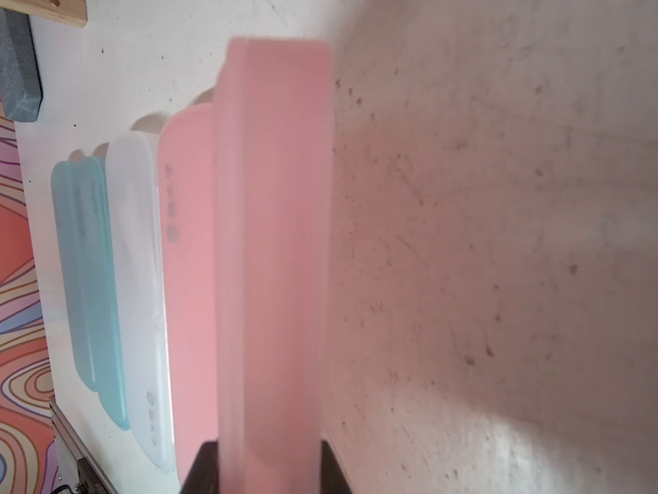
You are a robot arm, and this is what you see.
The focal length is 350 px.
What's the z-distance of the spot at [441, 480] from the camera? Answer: Looks like 12.4 centimeters.
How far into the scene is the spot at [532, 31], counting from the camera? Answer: The depth is 9.8 centimeters.
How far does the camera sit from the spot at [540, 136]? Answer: It's about 9.9 centimeters away.
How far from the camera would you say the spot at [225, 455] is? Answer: Estimated at 7.1 centimeters.
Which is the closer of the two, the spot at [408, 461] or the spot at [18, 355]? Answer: Going with the spot at [408, 461].
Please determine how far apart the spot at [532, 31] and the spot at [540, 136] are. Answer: Close to 2.4 centimeters.
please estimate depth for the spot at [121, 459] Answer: Roughly 33.6 centimeters.
